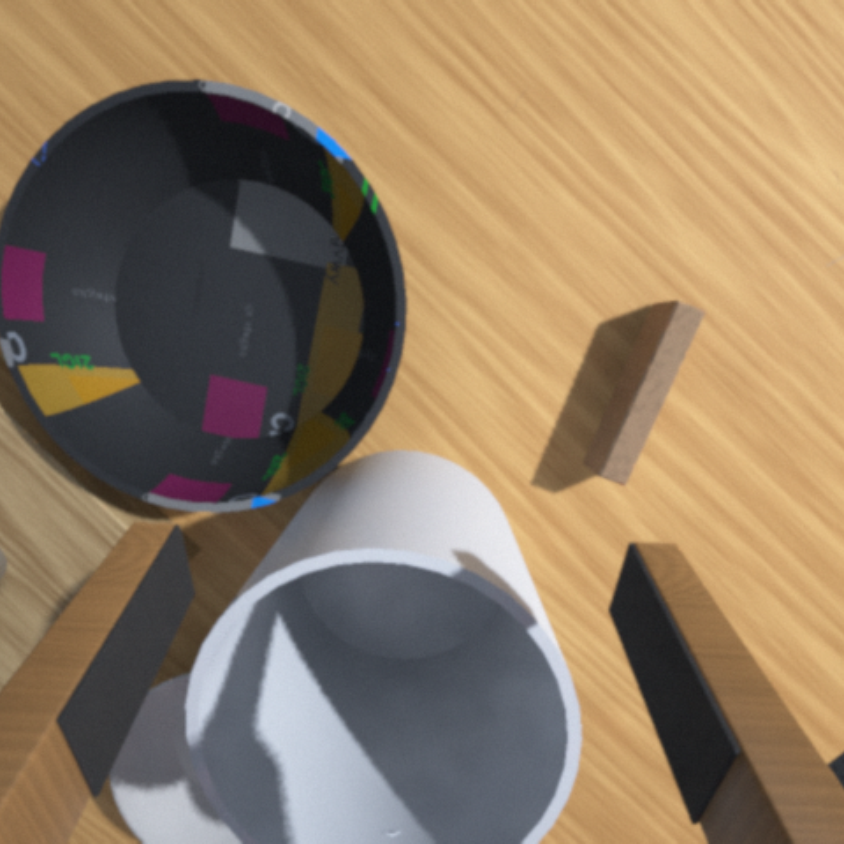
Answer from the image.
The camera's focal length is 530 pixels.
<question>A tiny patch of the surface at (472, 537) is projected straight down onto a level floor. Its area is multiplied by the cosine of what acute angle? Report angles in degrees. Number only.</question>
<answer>90</answer>
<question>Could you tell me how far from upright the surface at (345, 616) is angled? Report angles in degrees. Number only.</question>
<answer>90</answer>
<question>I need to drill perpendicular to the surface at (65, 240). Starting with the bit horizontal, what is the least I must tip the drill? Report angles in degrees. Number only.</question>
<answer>23</answer>
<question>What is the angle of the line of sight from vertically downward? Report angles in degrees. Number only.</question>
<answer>10</answer>
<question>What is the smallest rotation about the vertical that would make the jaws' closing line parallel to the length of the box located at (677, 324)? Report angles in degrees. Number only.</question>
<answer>72</answer>
